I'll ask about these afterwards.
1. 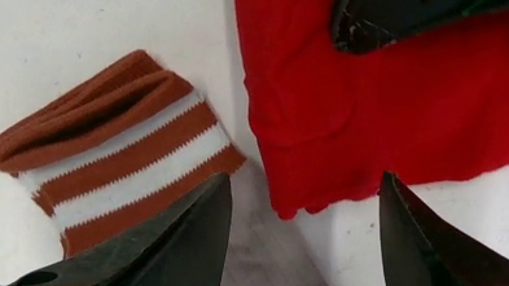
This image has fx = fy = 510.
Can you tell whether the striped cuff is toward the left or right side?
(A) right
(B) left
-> B
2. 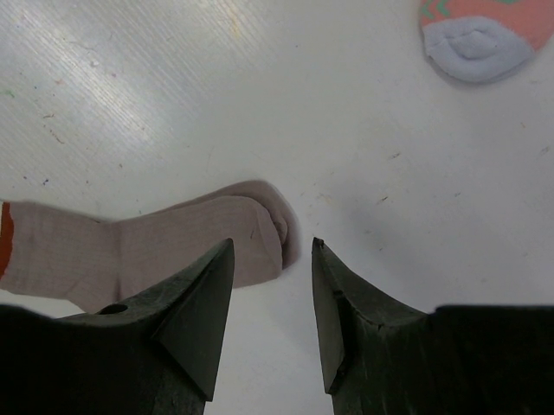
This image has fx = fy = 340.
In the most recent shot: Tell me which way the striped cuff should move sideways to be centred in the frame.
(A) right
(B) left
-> A
